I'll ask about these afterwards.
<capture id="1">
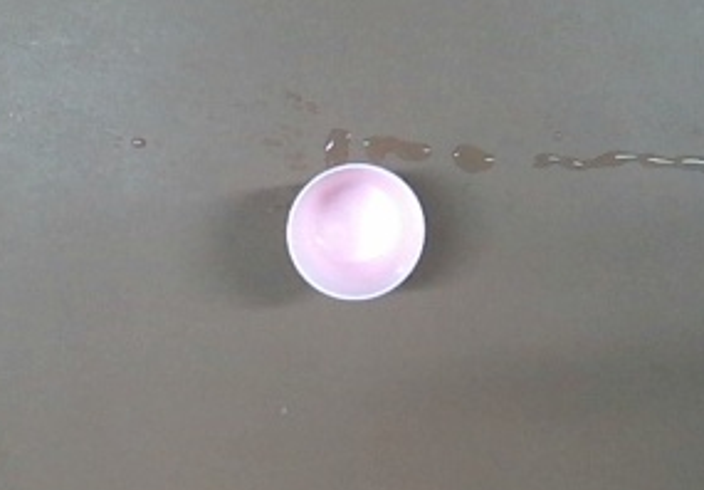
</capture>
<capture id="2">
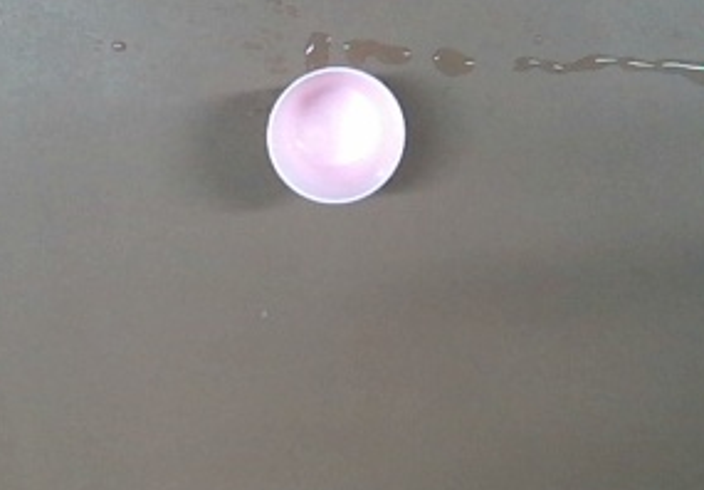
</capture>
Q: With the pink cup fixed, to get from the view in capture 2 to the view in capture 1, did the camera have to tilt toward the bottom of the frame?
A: No
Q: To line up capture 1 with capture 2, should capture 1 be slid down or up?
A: Up
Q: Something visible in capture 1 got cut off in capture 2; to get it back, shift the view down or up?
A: Up
